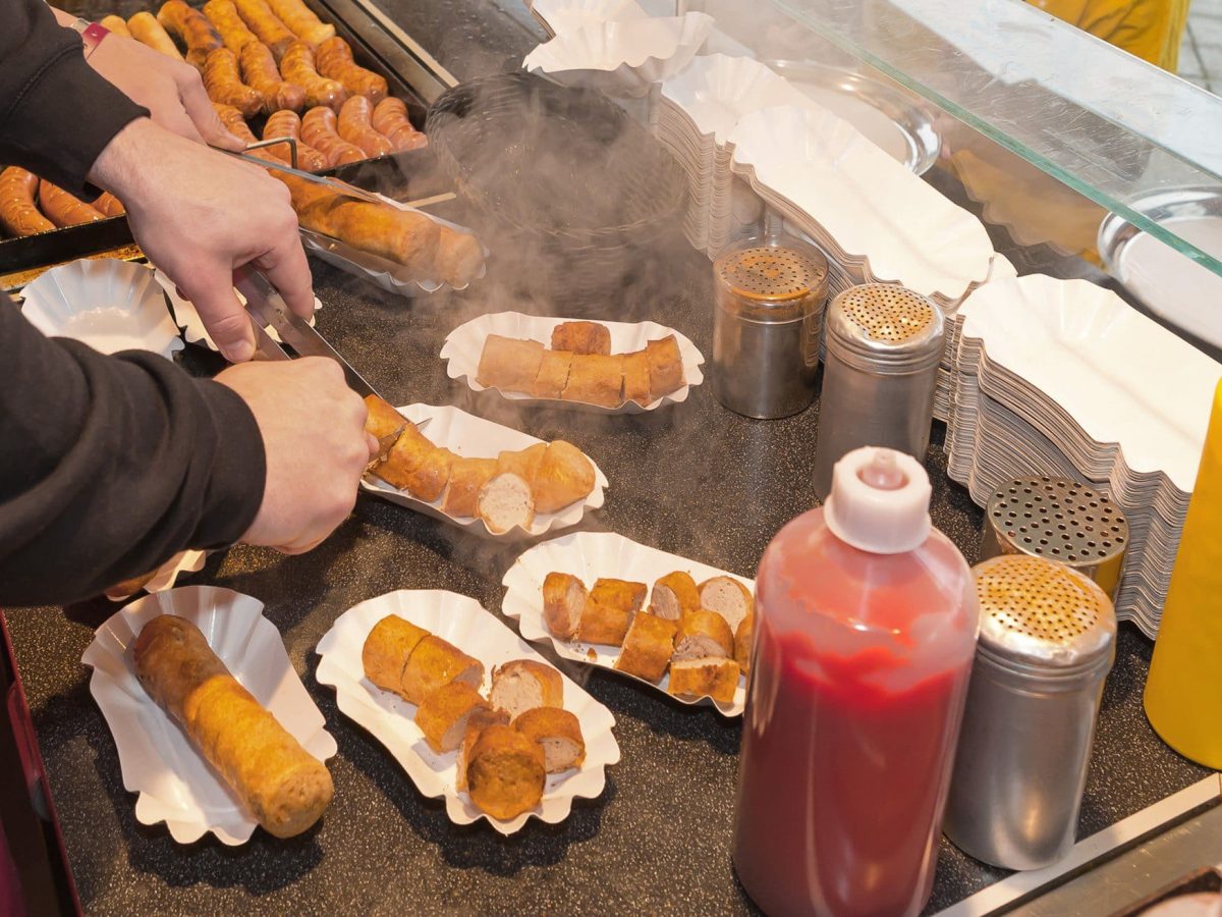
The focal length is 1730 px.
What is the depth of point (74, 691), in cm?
99.1
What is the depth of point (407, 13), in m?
1.77
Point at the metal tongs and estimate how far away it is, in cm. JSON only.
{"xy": [320, 178], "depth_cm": 131.6}
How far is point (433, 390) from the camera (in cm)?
121.1
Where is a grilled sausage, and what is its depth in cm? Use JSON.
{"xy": [232, 727], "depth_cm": 90.6}
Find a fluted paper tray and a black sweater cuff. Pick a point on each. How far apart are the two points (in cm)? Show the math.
Fluted paper tray: at (399, 711), depth ≈ 95.2 cm
Black sweater cuff: at (231, 471), depth ≈ 84.0 cm
Offset in the image plane ≈ 15.0 cm
Depth offset = 95.2 − 84.0 = 11.2 cm
Total distance = √(offset in the image plane² + depth offset²) = √(15.0² + 11.2²) = 18.7 cm
